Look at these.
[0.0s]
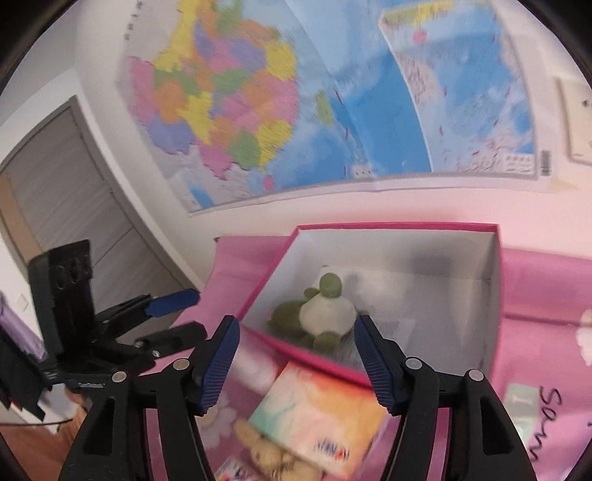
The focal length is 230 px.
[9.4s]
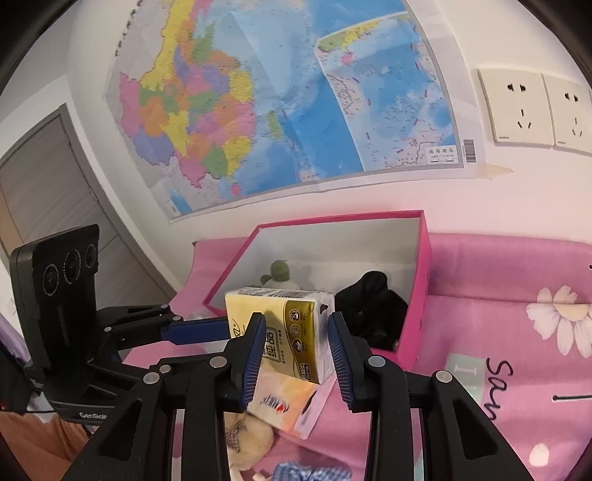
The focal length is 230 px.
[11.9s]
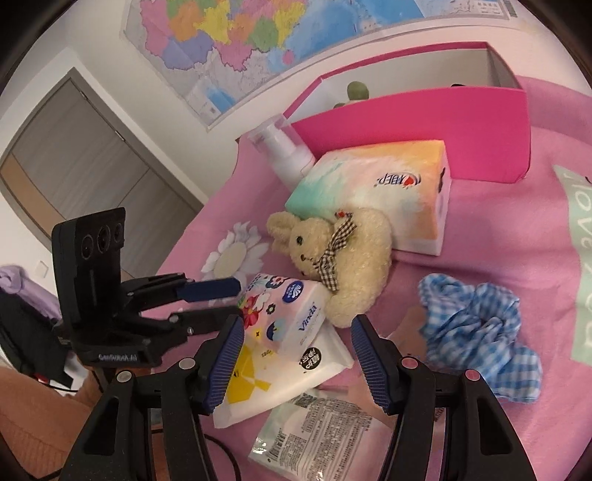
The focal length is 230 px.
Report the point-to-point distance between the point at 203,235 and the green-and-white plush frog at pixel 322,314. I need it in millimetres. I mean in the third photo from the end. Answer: 693mm
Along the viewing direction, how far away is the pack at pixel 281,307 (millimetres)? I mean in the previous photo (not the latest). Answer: 121mm
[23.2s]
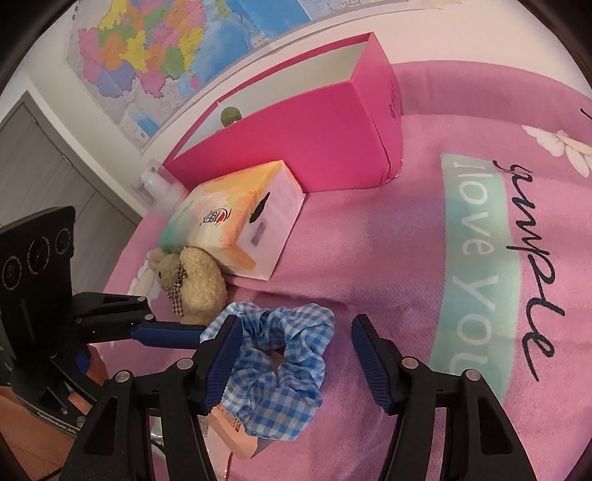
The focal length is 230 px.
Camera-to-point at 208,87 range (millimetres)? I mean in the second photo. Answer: 282mm
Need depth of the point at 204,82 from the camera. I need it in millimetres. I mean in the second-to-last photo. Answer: 462mm
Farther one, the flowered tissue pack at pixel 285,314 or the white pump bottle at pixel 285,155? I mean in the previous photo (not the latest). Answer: the white pump bottle
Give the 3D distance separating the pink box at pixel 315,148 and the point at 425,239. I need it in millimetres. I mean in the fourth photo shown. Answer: 99mm
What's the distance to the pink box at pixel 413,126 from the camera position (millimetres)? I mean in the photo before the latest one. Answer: 145mm
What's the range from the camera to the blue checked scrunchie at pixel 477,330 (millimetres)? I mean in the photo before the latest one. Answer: 75mm
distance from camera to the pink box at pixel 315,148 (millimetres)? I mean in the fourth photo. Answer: 152mm
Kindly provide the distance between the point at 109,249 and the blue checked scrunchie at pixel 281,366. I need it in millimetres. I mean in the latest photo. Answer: 1549mm
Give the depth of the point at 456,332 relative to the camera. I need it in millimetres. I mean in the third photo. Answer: 78mm
